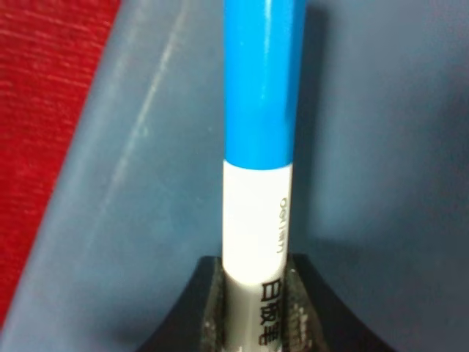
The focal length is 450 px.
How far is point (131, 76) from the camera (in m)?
0.119
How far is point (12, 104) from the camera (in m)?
0.131
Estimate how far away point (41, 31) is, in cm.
12.7
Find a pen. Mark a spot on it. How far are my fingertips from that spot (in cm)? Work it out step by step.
Where the fingertips would meet: at (245, 287), depth: about 12.0 cm
Pen: at (262, 28), depth: about 8.3 cm
Ahead = object depth - fingertip depth = 8.3 - 12.0 = -3.7 cm
Right of the fingertips: about 0.2 cm
Down from the fingertips: about -5.7 cm
Straight-line distance = sqrt(ahead^2 + right^2 + down^2) = sqrt((-3.7)^2 + 0.2^2 + (-5.7)^2) = 6.8 cm
